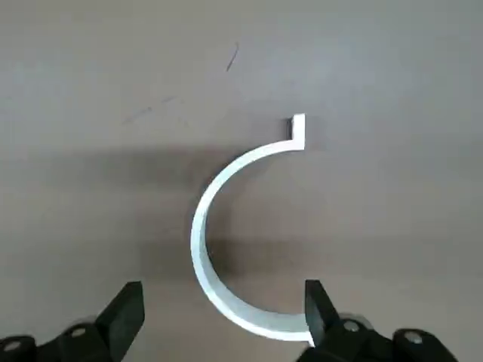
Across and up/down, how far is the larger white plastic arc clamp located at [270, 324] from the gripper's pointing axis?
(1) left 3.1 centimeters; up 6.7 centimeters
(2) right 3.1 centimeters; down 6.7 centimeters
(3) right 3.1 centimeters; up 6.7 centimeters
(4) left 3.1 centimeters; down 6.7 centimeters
(2)
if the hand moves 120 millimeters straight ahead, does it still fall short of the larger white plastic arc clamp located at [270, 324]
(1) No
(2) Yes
(1)
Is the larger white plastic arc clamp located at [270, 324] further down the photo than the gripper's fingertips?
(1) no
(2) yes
(2)
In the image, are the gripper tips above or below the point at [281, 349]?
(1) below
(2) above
(2)
